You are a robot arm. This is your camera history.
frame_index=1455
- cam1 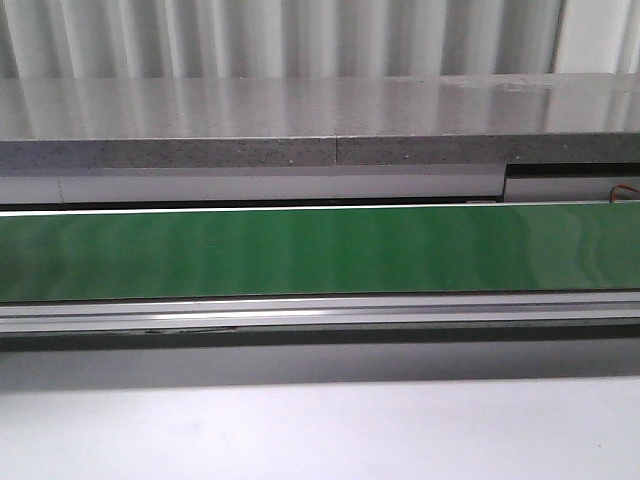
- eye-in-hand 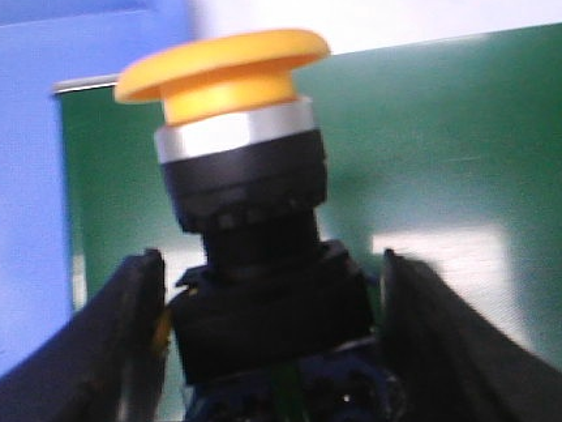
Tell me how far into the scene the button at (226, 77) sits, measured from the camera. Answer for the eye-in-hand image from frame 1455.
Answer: 0.108 m
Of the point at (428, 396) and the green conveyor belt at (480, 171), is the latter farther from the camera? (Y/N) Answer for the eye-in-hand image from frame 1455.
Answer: Y
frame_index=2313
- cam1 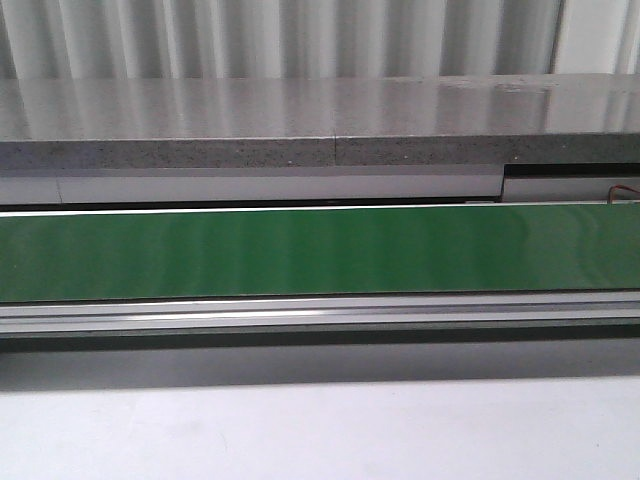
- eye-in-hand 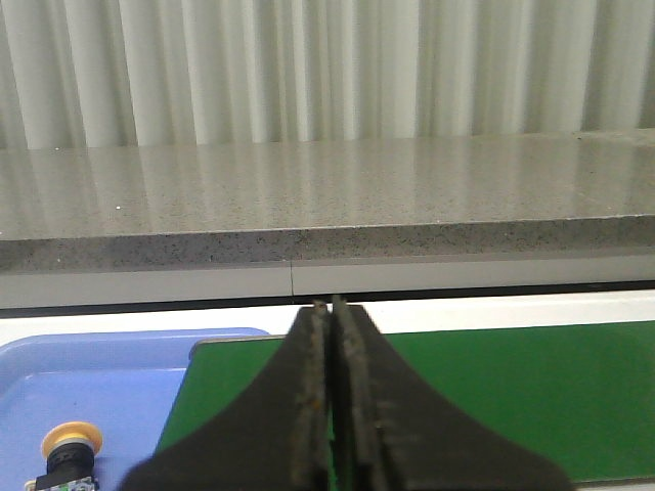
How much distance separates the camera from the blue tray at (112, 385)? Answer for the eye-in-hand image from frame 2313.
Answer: 0.457 m
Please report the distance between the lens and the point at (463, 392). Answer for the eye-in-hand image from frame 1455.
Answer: 0.085 m
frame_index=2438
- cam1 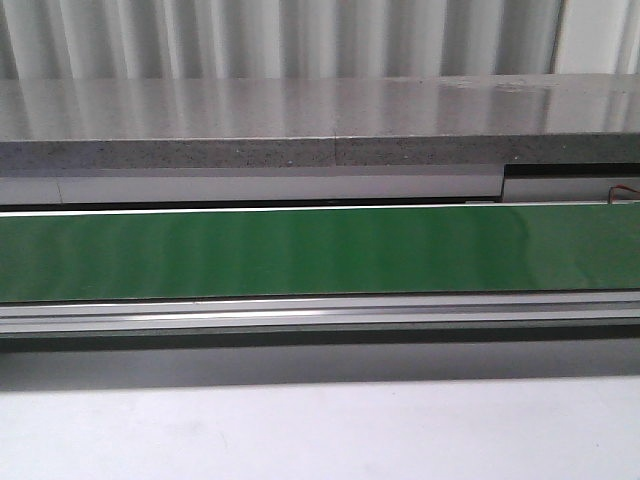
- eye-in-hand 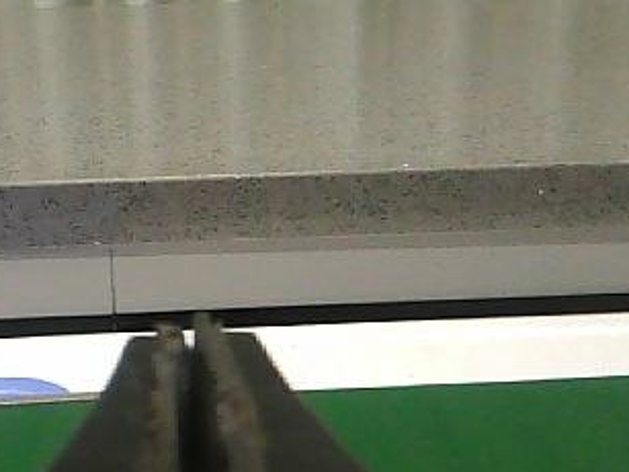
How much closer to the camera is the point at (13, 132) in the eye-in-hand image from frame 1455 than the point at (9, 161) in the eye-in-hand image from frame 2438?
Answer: 0.209 m
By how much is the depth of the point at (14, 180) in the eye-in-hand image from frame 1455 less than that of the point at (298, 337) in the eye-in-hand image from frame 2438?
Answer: 0.221 m
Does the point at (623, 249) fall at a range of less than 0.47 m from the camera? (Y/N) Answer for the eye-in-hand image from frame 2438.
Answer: N
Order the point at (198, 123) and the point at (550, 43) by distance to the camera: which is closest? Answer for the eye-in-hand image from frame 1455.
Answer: The point at (198, 123)
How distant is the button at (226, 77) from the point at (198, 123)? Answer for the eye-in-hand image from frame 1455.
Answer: 0.009 m
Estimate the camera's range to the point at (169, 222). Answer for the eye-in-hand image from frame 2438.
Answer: 0.570 m
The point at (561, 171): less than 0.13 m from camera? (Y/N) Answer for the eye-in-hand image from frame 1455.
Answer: N
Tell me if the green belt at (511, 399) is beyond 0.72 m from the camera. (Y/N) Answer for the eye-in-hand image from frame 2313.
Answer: N
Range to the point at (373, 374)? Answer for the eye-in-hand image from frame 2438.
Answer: 0.557 m
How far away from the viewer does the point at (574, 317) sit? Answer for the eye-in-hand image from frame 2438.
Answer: 0.621 m
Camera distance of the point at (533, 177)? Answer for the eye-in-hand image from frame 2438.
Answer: 0.587 m
